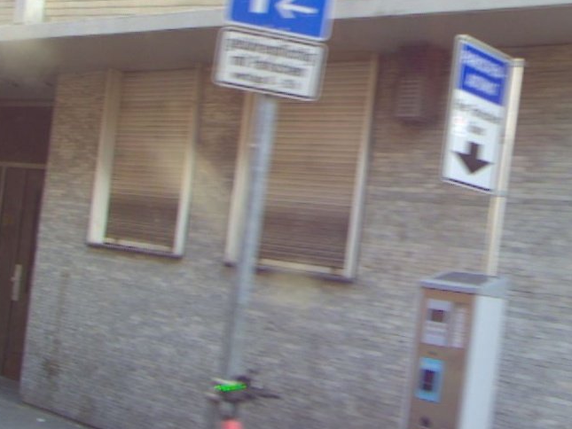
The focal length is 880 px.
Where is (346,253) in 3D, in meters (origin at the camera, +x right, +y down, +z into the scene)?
(0.44, 0.26, 6.23)

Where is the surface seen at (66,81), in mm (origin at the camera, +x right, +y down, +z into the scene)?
(-2026, -1178, 8707)

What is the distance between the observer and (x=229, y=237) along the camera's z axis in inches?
269

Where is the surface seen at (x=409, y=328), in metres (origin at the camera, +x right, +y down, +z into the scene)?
(0.81, 0.71, 5.62)

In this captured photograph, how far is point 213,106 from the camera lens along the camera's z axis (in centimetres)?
724

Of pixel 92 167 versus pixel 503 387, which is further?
pixel 92 167

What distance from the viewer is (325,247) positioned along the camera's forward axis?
633 cm

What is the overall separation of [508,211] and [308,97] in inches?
80.6

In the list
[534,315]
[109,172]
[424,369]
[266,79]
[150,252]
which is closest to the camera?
[266,79]

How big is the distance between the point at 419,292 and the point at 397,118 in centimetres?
110

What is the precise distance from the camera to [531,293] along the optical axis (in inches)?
199

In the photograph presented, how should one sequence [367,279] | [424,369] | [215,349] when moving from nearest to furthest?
[424,369], [367,279], [215,349]

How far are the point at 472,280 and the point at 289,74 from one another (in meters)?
2.08

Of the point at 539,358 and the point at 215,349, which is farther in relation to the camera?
the point at 215,349

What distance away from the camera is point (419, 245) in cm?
561

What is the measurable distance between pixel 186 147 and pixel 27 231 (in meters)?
3.41

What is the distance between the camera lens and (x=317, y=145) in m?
6.53

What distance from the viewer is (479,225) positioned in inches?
208

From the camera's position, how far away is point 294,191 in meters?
6.60

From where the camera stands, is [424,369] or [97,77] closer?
[424,369]

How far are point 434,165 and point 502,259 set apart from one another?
82 cm

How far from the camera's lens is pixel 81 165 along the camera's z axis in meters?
8.31

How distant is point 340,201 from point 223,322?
135cm
